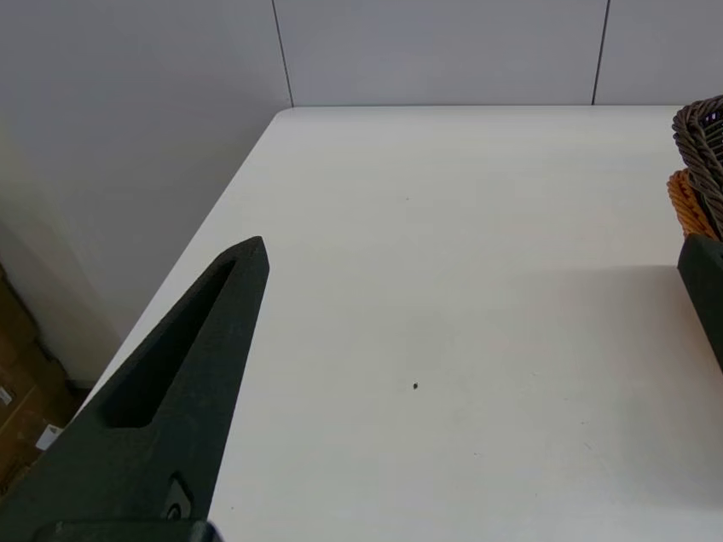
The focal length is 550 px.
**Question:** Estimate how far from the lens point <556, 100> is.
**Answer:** 70.4 centimetres.

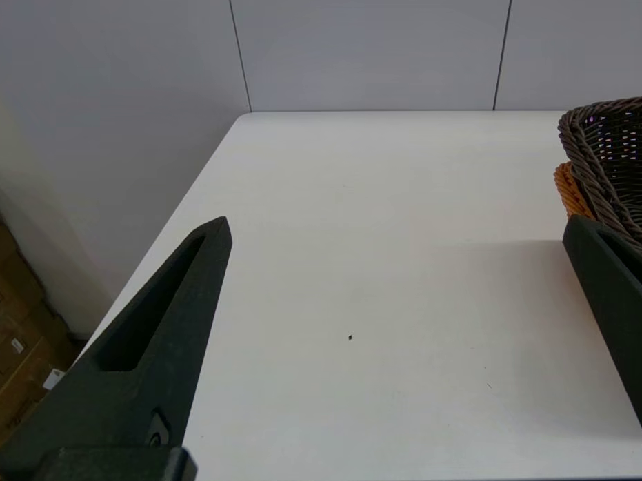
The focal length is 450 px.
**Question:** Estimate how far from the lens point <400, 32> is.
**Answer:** 65.7 centimetres.

